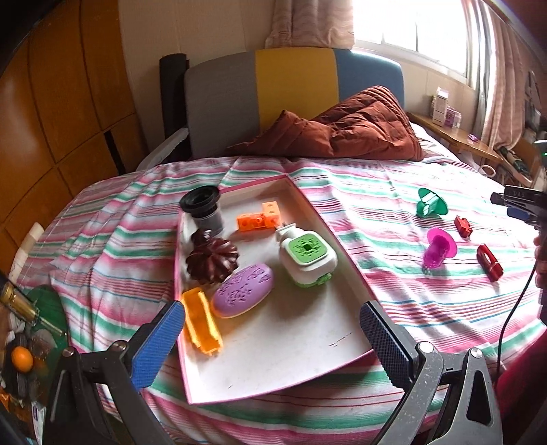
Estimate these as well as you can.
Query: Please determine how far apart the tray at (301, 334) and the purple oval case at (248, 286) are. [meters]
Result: 0.071 meters
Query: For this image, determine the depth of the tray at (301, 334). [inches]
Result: 7.4 inches
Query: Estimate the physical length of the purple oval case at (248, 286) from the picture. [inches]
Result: 2.9 inches
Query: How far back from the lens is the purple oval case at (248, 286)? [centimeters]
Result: 20.2 centimeters
